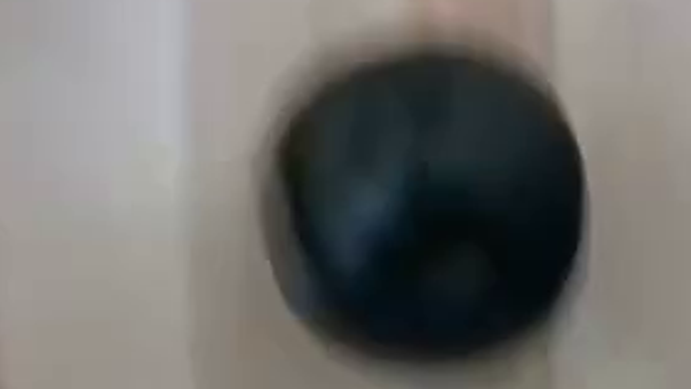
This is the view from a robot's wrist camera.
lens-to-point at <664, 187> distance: 182 millimeters
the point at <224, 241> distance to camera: 161 millimeters
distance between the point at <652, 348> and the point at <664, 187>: 37 millimeters
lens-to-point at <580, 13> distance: 181 millimeters
